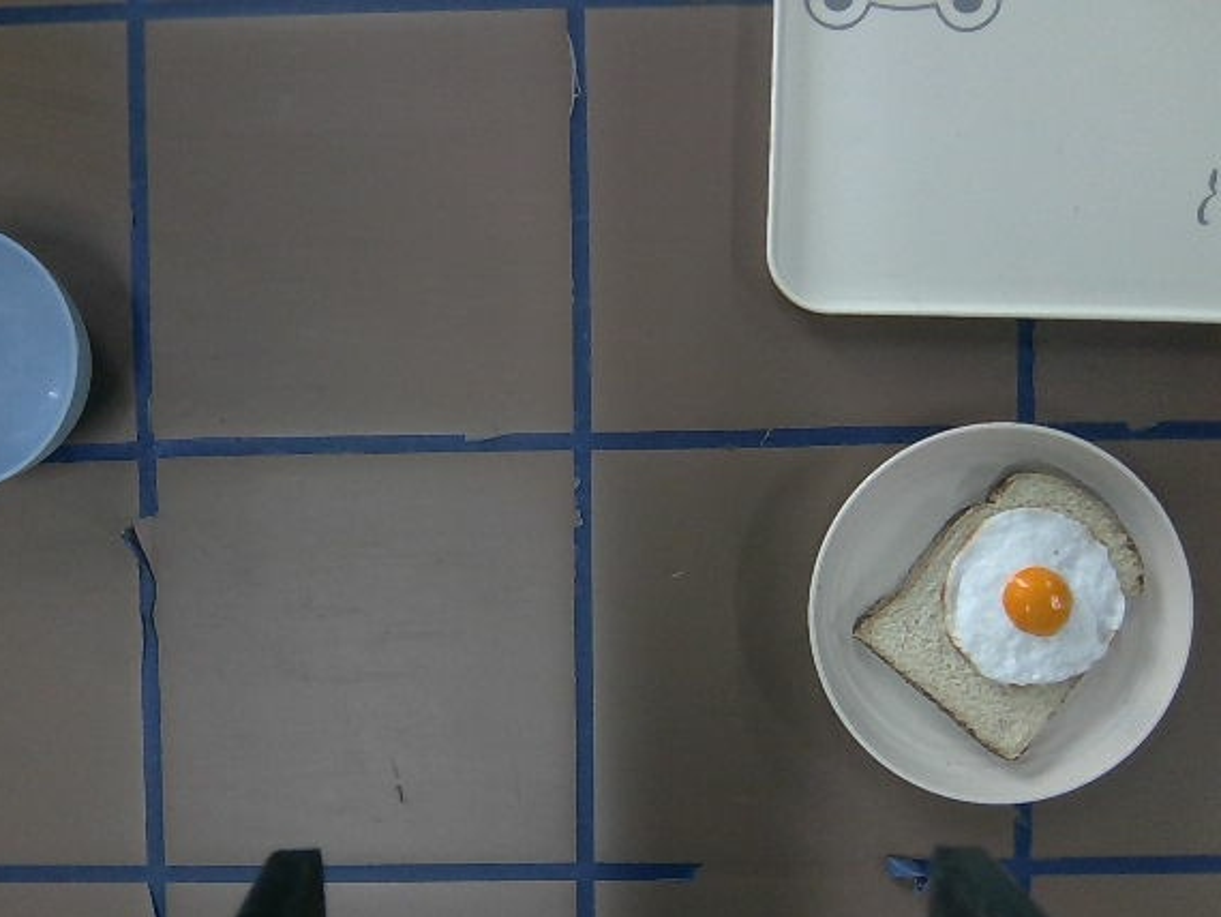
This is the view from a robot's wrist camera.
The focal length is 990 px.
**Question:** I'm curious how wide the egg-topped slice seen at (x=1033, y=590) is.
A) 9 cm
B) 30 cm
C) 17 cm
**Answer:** A) 9 cm

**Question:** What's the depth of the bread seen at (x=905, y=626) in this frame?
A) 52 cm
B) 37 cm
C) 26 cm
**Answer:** A) 52 cm

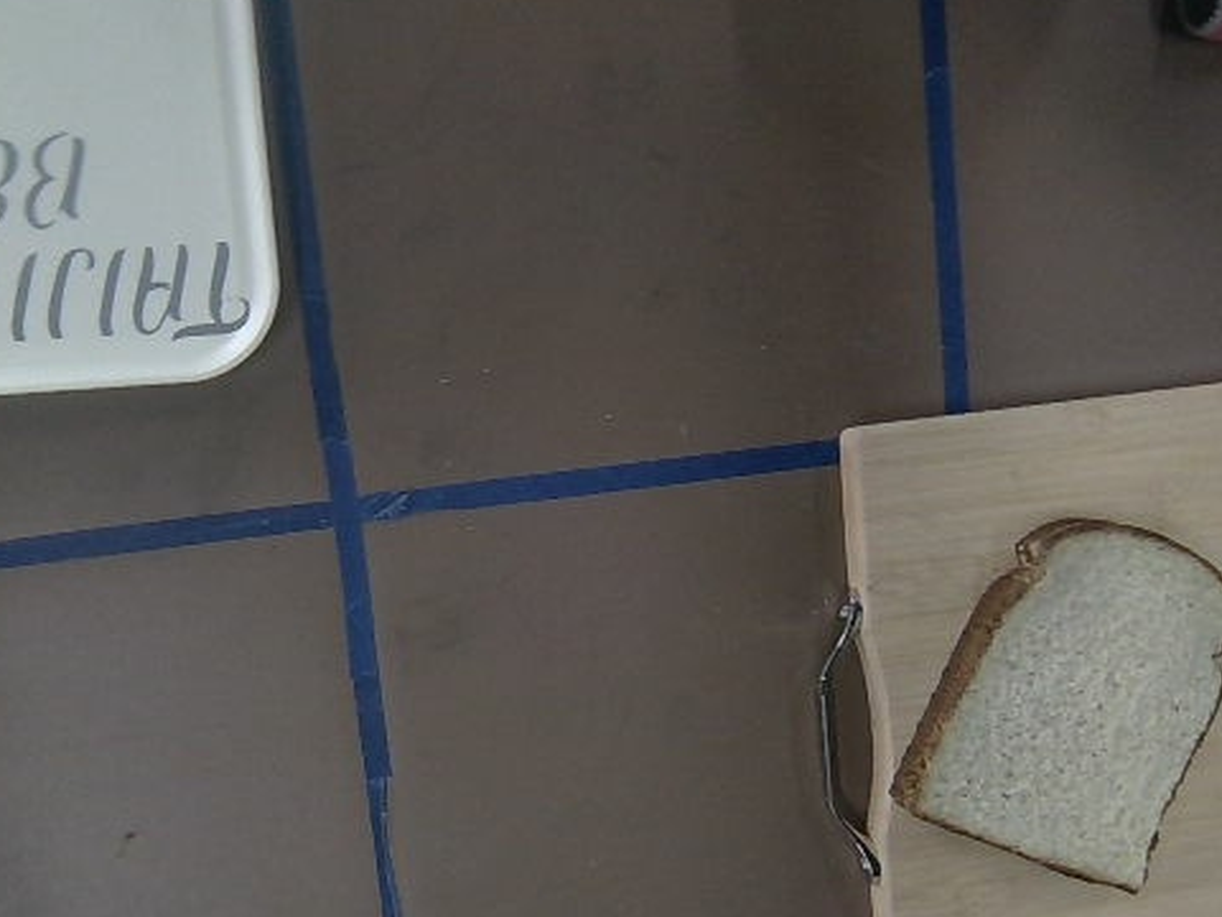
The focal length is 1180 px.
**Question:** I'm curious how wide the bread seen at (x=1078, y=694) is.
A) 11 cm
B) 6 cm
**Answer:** A) 11 cm

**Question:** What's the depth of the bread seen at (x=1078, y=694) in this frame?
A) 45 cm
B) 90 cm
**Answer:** A) 45 cm

